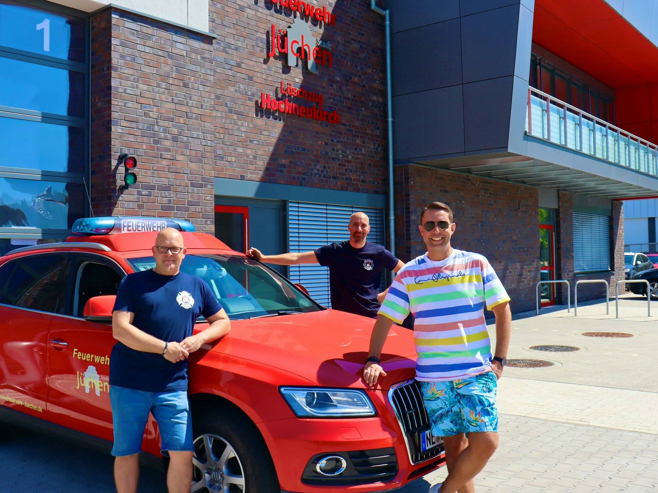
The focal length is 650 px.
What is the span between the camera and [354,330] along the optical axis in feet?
14.3

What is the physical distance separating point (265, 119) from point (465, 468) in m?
8.55

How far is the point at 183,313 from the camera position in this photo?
3.73 meters

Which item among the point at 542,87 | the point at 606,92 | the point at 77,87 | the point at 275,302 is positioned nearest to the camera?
the point at 275,302

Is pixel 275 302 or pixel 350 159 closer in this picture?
pixel 275 302

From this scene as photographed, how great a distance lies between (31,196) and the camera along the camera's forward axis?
8152 mm

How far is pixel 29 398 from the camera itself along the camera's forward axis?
15.2 feet

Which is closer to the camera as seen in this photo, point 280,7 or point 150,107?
point 150,107

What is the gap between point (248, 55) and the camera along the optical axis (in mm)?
10845

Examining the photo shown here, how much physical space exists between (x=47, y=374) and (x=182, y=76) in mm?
5879

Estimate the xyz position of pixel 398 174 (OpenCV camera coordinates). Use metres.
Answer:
(1.45, -1.51, 13.59)

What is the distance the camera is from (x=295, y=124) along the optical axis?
11.7 m

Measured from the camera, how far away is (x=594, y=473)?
473 cm

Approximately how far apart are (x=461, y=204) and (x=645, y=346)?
524 centimetres

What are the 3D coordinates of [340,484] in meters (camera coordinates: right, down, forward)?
(0.06, 1.21, 3.30)

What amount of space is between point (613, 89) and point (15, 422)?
22883 mm

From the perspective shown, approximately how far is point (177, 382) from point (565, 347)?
8.79m

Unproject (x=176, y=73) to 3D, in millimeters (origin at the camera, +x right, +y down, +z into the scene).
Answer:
(-2178, -2474, 9233)

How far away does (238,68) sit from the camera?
10.7m

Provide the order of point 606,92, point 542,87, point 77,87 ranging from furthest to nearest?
point 606,92, point 542,87, point 77,87

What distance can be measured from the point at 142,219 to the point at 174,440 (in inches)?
85.8

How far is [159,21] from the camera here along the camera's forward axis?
9053mm

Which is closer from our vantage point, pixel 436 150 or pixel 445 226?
pixel 445 226
